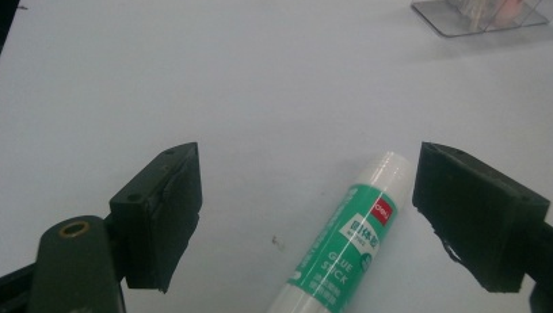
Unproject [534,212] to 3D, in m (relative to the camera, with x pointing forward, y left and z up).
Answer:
(0.062, -0.055, -0.012)

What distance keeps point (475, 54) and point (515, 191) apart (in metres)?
0.237

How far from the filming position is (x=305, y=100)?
202 mm

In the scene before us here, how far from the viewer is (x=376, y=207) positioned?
0.131m

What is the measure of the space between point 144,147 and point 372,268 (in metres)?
0.139

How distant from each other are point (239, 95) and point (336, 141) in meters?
0.073

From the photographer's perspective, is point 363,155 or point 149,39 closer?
point 363,155

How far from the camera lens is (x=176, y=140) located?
17.6cm

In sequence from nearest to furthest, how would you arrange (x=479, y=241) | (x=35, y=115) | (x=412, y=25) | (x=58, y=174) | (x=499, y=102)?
1. (x=479, y=241)
2. (x=58, y=174)
3. (x=35, y=115)
4. (x=499, y=102)
5. (x=412, y=25)

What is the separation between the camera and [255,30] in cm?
24.6

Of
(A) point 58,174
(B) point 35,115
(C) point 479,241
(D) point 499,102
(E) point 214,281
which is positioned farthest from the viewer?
(D) point 499,102

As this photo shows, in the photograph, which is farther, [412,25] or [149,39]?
[412,25]

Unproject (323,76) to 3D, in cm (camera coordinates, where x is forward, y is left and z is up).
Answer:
(21.8, -3.5, 5.9)

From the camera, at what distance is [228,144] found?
0.579 feet

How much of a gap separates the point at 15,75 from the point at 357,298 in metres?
0.252

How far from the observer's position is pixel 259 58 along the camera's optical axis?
225mm

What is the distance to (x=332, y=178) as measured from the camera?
0.168 metres

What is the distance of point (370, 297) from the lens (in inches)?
5.15

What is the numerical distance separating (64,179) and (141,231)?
0.405 ft

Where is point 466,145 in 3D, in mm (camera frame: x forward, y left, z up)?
(189, -123, 7)

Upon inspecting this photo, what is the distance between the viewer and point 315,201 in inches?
6.26

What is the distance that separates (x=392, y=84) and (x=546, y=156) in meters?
0.108
